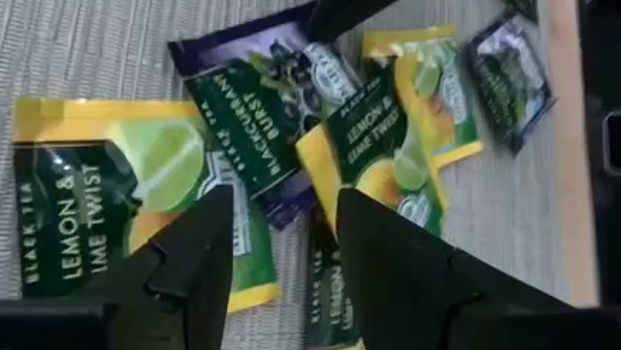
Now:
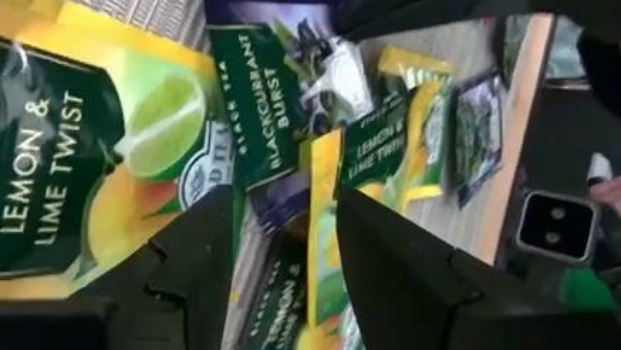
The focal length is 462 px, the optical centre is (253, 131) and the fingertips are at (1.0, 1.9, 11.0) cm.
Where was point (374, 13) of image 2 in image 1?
[333, 11]
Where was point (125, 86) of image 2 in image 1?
[128, 146]
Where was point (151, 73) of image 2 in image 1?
[147, 130]
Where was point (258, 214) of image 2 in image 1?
[273, 215]
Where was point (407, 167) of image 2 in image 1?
[420, 135]
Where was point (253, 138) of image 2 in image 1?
[248, 155]
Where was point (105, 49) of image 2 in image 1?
[105, 124]
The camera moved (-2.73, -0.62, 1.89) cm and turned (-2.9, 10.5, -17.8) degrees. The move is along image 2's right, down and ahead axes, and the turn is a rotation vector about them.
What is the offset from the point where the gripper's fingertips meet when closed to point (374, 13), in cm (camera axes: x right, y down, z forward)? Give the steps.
Match in image 1: (333, 11)
Lens distortion: small
Corrected for the turn = (333, 11) rotated by (2.9, -10.5, 17.8) degrees = (285, 6)
Shift in x = 285 − 374 = -89 px
Pixels from centre = 285 − 253 = 32 px
Depth = (focal length × move right − pixels from centre × move ahead) ÷ shift = (462 × (-2.73) − 32 × 1.89) ÷ (-89) = (-1261.26 − 60.48) ÷ (-89) = -1321.74 ÷ (-89) = 14.9 cm
Right of the camera = (x − centre x) × depth ÷ focal length = (374 − 253) × 14.9 ÷ 462 = 3.9 cm
Down from the camera = (y − centre y) × depth ÷ focal length = (13 − 131) × 14.9 ÷ 462 = -3.8 cm
Offset = (right, down, depth) − fingertips = (3.9, -3.8, 14.9) − (1.0, 1.9, 11.0) = (2.9, -5.7, 3.9) cm
Between the fingers? no
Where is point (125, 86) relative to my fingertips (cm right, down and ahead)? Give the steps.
Match in image 1: (128, 146)
Lens distortion: small
Corrected for the turn = (128, 146) rotated by (2.9, -10.5, 17.8) degrees = (38, 68)
Shift in x = 38 − 125 = -87 px
Pixels from centre = 38 − 253 = -215 px
Depth = (focal length × move right − pixels from centre × move ahead) ÷ shift = (462 × (-2.73) − (-215) × 1.89) ÷ (-87) = (-1261.26 − (-406.35)) ÷ (-87) = -854.91 ÷ (-87) = 9.8 cm
Right of the camera = (x − centre x) × depth ÷ focal length = (125 − 253) × 9.8 ÷ 462 = -2.7 cm
Down from the camera = (y − centre y) × depth ÷ focal length = (86 − 131) × 9.8 ÷ 462 = -1.0 cm
Offset = (right, down, depth) − fingertips = (-2.7, -1.0, 9.8) − (1.0, 1.9, 11.0) = (-3.7, -2.9, -1.2) cm
Between the fingers? no
